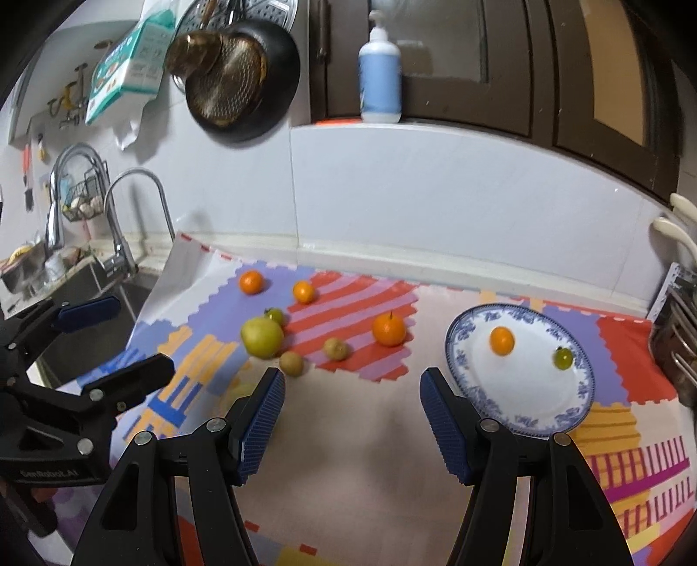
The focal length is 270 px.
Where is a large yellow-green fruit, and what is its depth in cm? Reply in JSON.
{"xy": [262, 335], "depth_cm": 27.9}
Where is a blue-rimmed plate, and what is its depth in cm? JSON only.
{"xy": [521, 390], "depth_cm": 24.8}
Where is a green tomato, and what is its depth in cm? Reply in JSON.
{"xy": [562, 354], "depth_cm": 25.8}
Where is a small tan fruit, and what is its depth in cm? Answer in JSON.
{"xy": [335, 348], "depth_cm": 28.9}
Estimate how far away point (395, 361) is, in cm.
29.9
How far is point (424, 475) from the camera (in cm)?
18.8
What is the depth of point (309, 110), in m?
0.36
